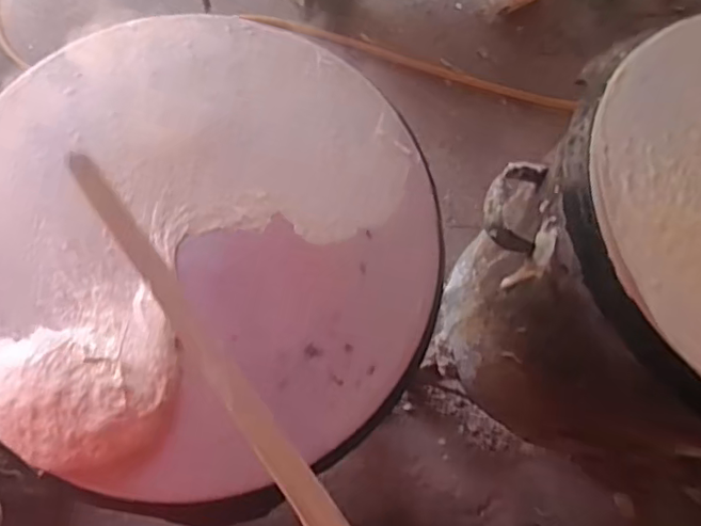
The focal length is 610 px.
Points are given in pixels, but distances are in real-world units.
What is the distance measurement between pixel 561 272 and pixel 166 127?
0.39m

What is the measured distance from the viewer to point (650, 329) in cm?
49.9

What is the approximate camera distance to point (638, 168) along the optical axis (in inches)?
21.07

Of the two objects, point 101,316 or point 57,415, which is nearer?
point 57,415

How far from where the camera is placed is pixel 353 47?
162.2 cm

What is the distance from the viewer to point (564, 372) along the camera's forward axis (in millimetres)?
665

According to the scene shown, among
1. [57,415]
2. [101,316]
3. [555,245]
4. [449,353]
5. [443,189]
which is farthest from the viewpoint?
[443,189]

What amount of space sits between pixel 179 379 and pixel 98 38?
0.29 meters

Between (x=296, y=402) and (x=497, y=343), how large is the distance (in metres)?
0.44

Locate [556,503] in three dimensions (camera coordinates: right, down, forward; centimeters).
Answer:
(39.9, 47.6, 130.9)

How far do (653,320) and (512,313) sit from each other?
246 mm

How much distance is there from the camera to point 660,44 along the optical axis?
1.871 feet

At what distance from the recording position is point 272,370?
431 mm

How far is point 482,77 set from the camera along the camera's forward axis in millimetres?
1636

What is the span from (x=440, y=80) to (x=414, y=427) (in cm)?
89.1

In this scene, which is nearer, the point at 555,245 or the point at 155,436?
the point at 155,436

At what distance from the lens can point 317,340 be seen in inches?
17.35

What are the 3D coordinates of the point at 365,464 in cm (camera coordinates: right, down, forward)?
(2.1, 39.3, 122.8)

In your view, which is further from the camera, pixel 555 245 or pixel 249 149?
pixel 555 245

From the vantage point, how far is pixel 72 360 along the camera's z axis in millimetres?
389

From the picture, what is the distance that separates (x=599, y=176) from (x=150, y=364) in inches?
15.28

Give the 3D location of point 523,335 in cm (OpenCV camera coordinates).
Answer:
(19.1, 8.1, 73.0)

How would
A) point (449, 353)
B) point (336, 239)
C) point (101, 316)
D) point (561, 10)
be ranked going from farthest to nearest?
point (561, 10), point (449, 353), point (336, 239), point (101, 316)
